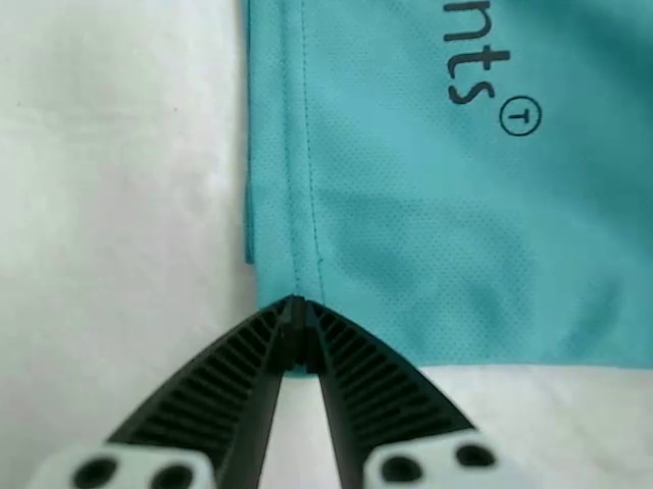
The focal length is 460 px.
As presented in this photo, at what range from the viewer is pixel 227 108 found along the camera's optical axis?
0.144 m

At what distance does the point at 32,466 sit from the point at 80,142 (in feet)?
0.342

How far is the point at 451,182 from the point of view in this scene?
0.437ft

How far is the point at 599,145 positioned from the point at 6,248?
18.3cm

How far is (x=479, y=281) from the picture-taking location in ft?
0.425

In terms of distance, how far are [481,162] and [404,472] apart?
0.297 ft

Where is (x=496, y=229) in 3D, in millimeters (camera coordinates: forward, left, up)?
(130, -48, 5)

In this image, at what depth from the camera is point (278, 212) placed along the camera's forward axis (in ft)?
0.452

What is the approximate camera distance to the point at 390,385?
9.1 centimetres

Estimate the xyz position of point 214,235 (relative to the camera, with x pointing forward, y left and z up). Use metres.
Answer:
(0.142, 0.035, 0.003)

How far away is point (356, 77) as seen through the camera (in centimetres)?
14.0

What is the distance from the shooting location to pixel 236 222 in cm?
14.2

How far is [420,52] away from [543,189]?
0.177ft

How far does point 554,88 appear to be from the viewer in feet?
0.433

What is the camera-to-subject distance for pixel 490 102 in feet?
0.444

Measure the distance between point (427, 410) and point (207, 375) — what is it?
0.144ft

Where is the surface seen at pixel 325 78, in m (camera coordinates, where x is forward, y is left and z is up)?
(0.140, 0.000, 0.051)

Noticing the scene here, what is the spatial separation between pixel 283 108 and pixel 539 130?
0.244 ft
